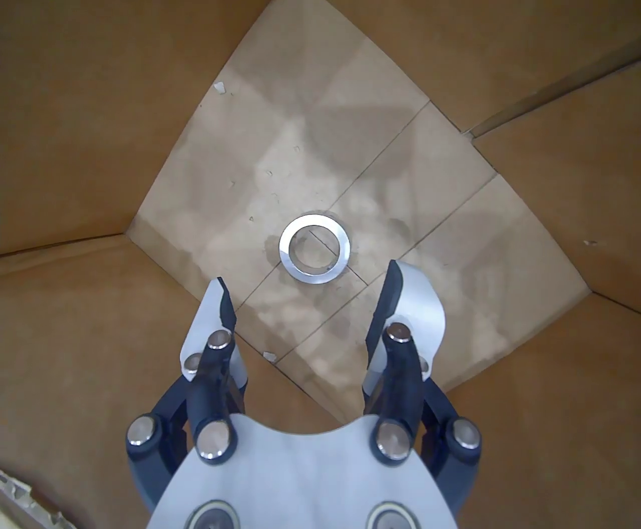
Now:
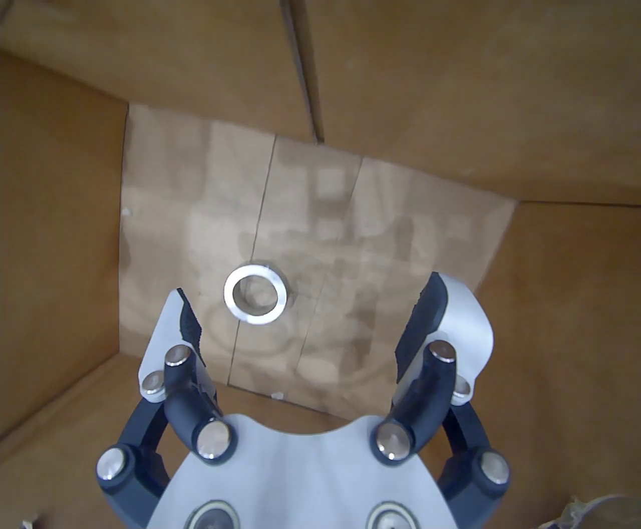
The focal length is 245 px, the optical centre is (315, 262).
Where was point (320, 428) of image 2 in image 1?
hidden
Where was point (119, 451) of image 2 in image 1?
on the gripper
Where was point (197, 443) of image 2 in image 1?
on the gripper
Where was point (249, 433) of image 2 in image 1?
on the gripper
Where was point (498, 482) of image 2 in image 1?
on the gripper
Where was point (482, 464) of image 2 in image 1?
on the gripper
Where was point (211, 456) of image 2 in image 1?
on the gripper
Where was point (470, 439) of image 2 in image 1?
on the gripper
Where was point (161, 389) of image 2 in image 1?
on the gripper
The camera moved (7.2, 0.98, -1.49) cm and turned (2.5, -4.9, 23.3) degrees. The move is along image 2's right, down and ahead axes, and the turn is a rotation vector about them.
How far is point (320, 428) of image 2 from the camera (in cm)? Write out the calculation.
Same point in image 1: hidden, so can't triangulate
Depth by eye ≈ 21.8 cm
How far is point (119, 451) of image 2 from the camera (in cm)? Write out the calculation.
Same point in image 1: it moves with the camera, so can't triangulate
Depth by eye ≈ 6.3 cm
